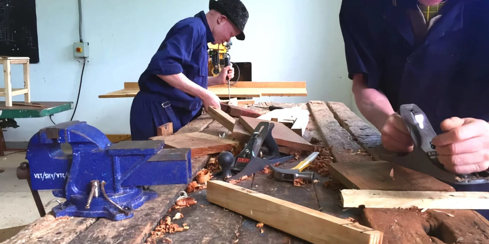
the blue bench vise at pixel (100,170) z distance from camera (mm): 907
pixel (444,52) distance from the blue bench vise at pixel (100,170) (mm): 939
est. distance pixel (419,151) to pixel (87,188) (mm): 743
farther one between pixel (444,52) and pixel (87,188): pixel (444,52)
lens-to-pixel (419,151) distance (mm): 979
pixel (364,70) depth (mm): 1269
